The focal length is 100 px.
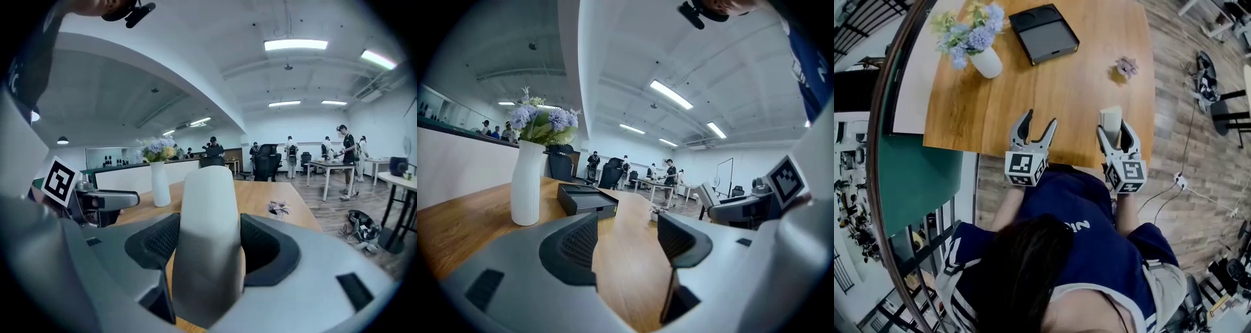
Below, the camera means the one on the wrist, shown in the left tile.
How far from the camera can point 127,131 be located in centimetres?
447.0

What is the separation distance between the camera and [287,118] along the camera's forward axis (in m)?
3.543

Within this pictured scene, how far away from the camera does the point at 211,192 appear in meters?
0.091

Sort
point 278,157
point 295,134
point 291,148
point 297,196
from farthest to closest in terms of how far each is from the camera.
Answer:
point 295,134
point 291,148
point 278,157
point 297,196

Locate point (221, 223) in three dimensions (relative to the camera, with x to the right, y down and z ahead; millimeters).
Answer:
(10, 49, 79)

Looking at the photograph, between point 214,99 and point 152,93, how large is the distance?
249.2cm

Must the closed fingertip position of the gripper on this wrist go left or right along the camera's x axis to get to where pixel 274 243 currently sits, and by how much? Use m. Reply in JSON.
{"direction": "right", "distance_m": 0.046}

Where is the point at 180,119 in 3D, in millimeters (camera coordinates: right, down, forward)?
(-1664, -2655, 5161)

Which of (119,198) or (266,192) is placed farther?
(266,192)

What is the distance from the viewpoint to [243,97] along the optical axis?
11.407 ft

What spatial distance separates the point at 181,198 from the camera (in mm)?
583

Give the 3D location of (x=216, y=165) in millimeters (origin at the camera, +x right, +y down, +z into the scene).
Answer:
(95, -27, 1442)

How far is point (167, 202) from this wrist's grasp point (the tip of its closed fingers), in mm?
455

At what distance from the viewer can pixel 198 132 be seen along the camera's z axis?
5.842 m

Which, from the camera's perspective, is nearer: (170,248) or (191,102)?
(170,248)

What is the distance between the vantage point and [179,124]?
546.8 cm

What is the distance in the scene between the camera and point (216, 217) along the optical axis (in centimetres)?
7.9

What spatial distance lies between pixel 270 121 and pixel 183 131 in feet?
16.072

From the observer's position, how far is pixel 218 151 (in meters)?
1.494

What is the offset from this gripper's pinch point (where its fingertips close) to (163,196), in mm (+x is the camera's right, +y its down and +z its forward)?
(-227, 98, 361)

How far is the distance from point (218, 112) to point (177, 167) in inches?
80.50

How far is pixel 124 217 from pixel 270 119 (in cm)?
548.6

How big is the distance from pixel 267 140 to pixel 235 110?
7.236 feet

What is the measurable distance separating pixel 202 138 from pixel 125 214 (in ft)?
19.002

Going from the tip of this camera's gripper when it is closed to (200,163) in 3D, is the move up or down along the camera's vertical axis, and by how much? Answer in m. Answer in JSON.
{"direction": "up", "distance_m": 0.103}

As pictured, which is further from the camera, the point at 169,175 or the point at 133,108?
the point at 133,108

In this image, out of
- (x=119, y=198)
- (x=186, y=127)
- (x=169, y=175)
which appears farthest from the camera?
(x=186, y=127)
